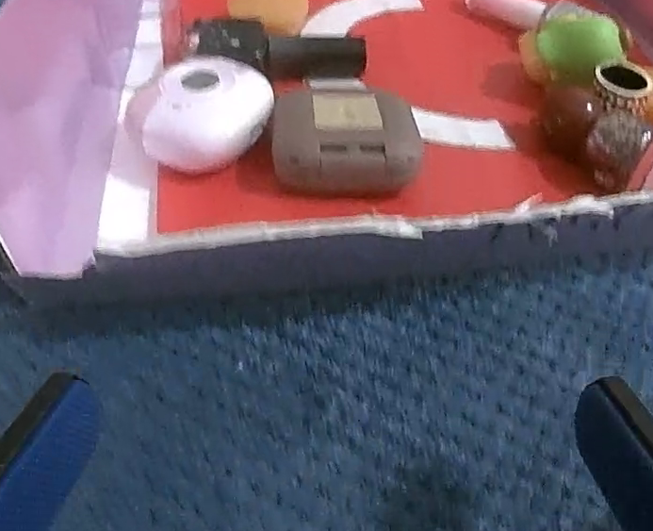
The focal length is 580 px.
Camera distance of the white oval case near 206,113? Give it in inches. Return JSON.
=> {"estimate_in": 7.1}
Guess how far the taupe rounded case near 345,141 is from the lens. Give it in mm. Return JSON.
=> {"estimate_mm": 177}
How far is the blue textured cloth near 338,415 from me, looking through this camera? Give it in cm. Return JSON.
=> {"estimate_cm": 14.4}
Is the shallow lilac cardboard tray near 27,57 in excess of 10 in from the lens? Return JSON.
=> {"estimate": false}
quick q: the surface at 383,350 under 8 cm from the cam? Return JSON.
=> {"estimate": false}
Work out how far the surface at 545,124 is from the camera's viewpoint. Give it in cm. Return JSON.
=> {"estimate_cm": 20.9}
